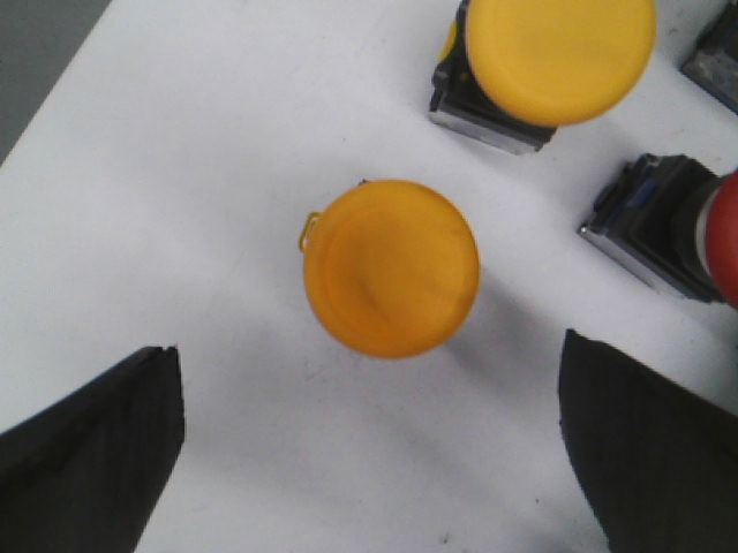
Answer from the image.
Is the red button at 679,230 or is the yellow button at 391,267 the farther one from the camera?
red button
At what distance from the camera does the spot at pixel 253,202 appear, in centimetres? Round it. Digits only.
19
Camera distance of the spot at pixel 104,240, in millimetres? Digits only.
193
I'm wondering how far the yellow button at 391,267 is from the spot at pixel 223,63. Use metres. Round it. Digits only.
0.11
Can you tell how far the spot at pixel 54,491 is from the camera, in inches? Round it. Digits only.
3
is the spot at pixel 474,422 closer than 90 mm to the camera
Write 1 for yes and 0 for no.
0
